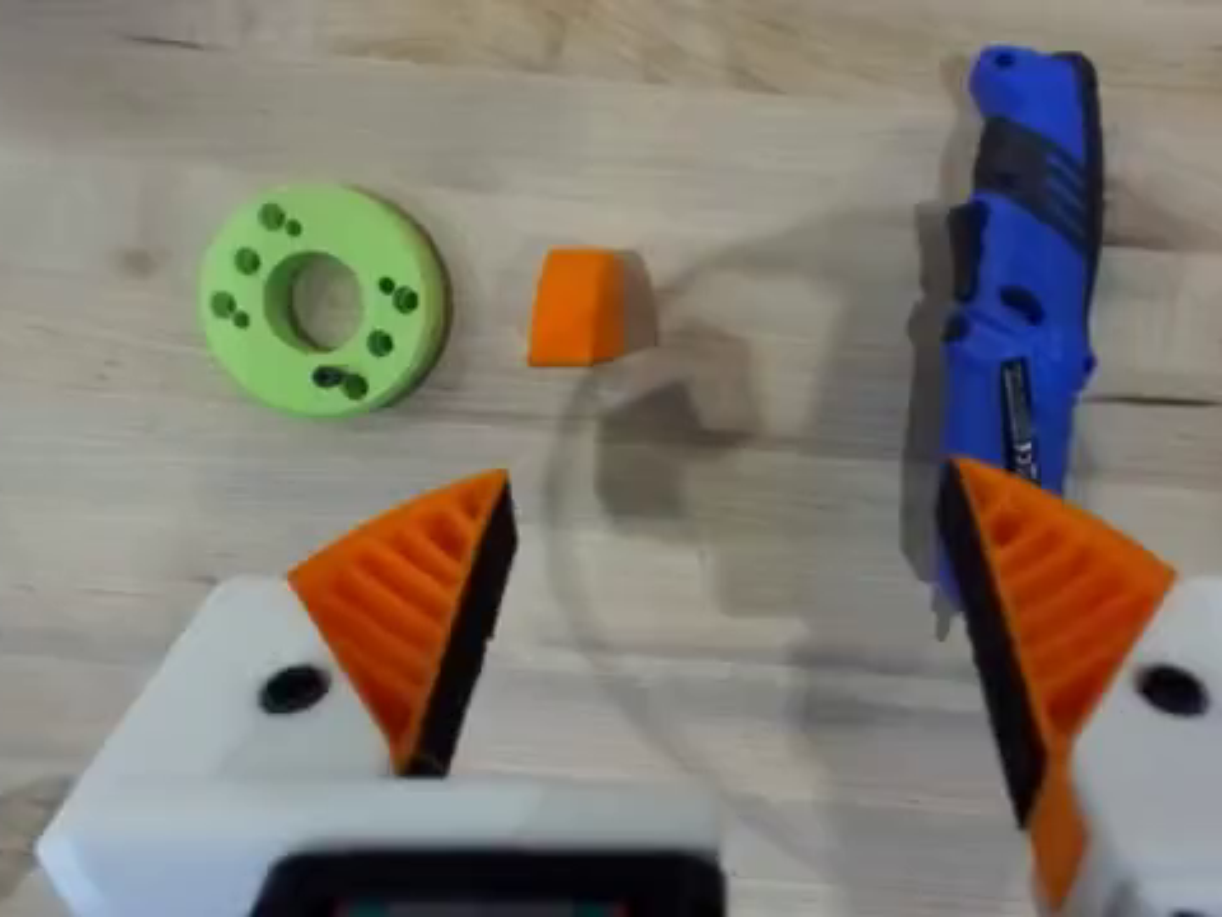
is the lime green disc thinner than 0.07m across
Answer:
no
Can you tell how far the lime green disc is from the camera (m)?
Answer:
~0.345m
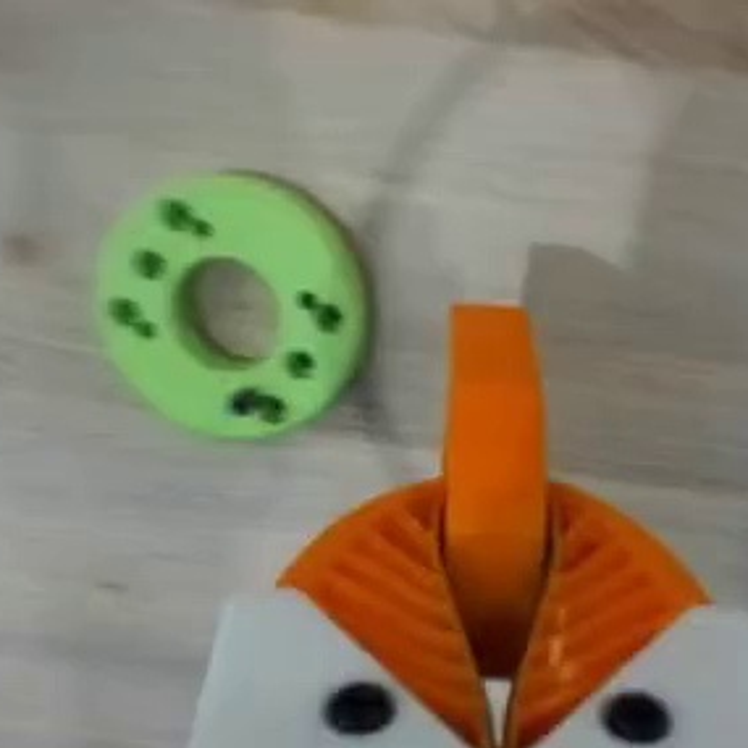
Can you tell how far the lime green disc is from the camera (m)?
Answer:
~0.304m
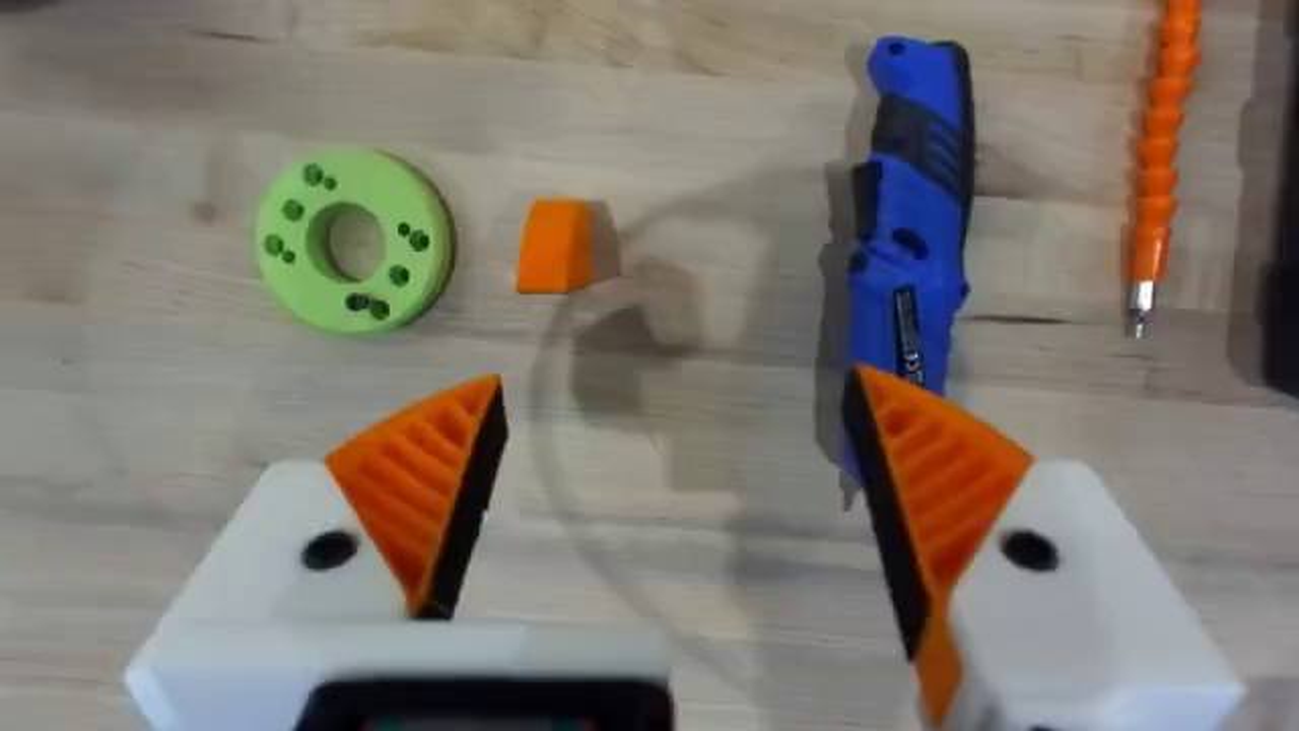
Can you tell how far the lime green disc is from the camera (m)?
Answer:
~0.345m
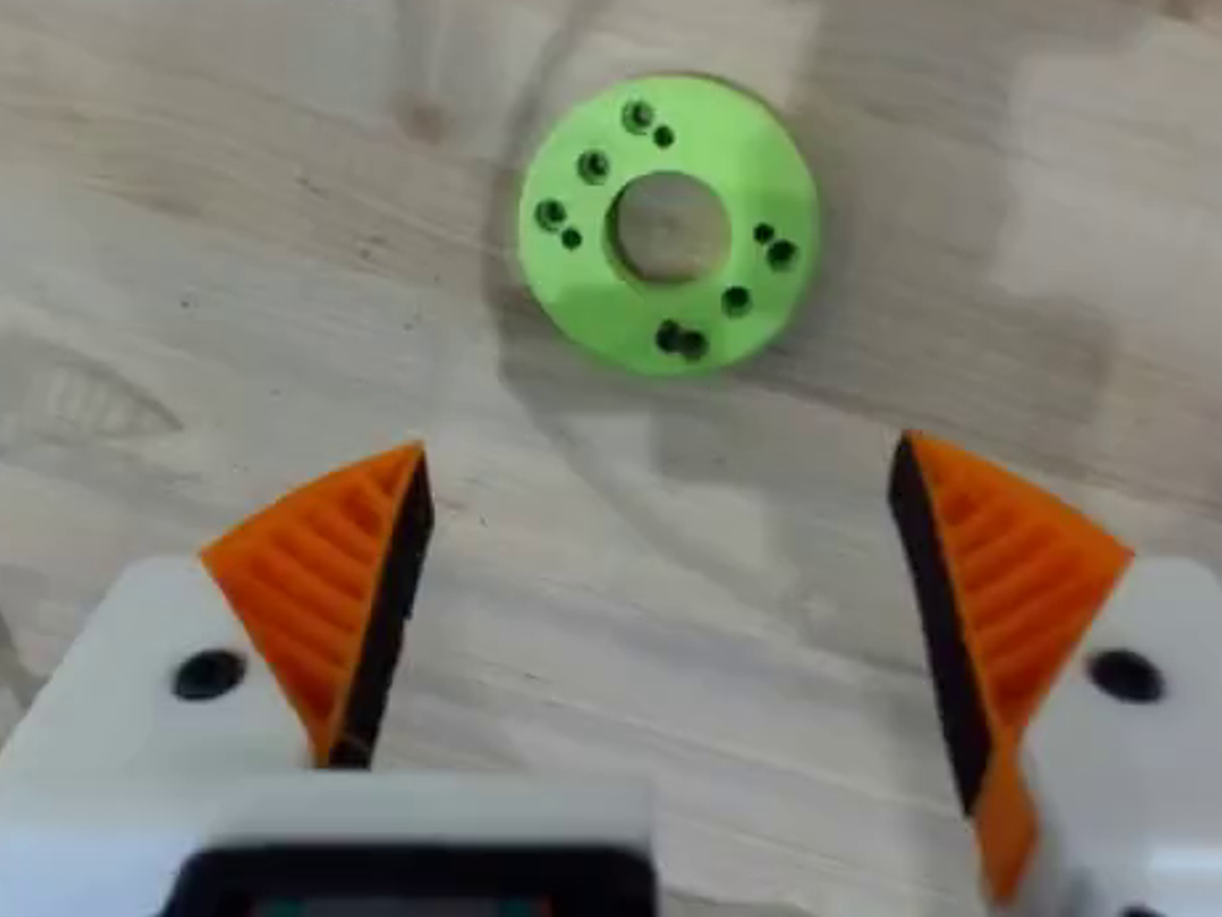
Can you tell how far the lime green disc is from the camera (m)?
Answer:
~0.273m
